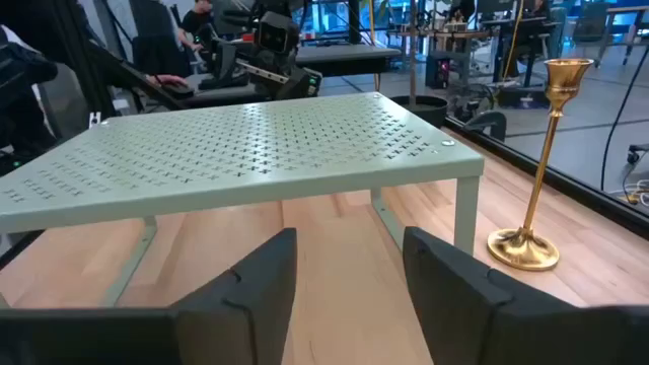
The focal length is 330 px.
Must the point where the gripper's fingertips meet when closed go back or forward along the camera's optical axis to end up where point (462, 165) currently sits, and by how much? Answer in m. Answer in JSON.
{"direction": "forward", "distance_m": 0.093}

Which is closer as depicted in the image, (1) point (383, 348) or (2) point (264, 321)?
(2) point (264, 321)

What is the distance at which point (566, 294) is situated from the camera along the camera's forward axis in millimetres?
291

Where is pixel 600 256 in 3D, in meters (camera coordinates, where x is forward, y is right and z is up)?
(0.332, 0.286, -0.073)

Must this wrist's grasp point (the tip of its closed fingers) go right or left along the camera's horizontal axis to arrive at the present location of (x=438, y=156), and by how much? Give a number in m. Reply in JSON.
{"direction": "right", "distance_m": 0.064}

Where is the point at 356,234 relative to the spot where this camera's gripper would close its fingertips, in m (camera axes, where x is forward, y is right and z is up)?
(0.285, 0.031, -0.042)

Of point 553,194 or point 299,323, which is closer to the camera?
point 299,323

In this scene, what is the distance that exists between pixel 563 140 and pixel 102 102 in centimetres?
332.3

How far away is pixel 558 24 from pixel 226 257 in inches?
160.20

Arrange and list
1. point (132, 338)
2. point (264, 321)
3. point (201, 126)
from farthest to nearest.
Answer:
point (201, 126) → point (264, 321) → point (132, 338)

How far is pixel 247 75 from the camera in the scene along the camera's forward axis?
57.2 centimetres

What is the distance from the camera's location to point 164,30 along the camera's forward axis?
12.015 feet

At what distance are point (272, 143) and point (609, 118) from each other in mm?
3939

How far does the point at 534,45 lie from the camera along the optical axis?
3289 mm

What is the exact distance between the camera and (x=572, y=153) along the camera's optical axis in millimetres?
2550

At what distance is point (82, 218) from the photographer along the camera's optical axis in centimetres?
18.3

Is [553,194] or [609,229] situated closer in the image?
[609,229]

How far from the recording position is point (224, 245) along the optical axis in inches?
15.37

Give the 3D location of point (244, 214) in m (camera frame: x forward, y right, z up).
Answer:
(0.454, -0.106, -0.042)

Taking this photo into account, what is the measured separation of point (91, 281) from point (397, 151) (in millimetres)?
342

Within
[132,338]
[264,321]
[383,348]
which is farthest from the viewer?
[383,348]

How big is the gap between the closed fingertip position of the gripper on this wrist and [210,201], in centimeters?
11.0

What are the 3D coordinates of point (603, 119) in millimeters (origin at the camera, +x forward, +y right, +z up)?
(3027, 2632, 607)

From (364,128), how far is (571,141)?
3.304 metres

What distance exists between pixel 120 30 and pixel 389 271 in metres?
4.470

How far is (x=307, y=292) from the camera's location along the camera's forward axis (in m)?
0.314

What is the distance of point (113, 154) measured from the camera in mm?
255
